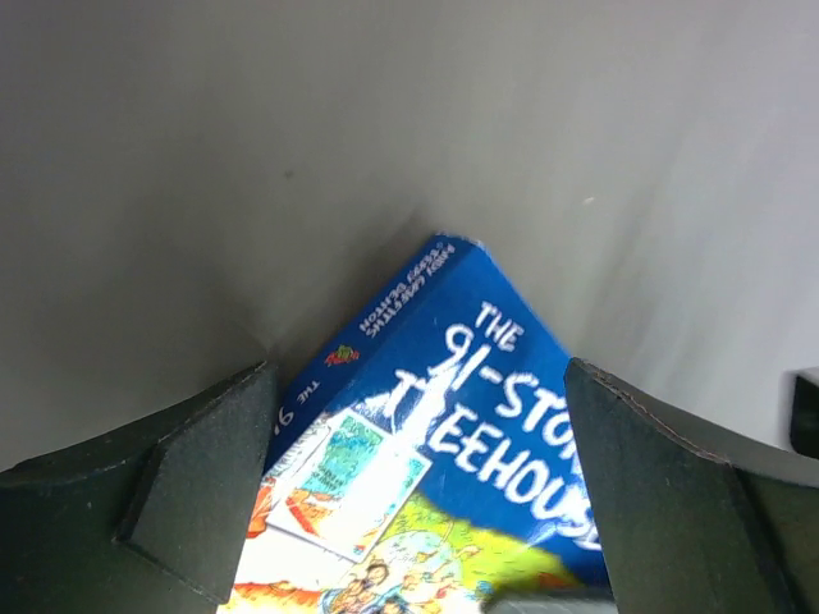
L/R offset to the cover at pixel (x=474, y=434) from the tips?
0.7 in to the right
